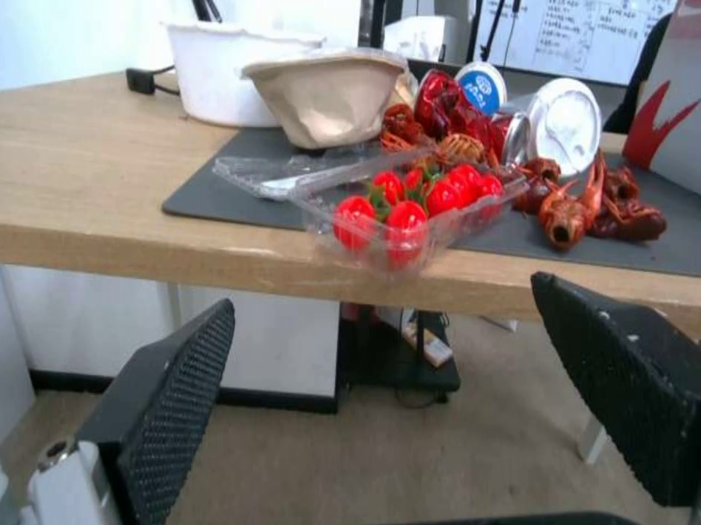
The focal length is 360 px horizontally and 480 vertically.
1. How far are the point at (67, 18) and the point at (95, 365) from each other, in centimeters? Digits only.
71.1
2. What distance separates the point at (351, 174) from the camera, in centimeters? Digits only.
29.1
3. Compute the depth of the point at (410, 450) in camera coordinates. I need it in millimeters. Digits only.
1059
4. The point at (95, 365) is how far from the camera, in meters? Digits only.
1.060
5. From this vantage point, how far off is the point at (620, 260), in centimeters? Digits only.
27.7
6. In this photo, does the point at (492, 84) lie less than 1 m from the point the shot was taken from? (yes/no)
yes
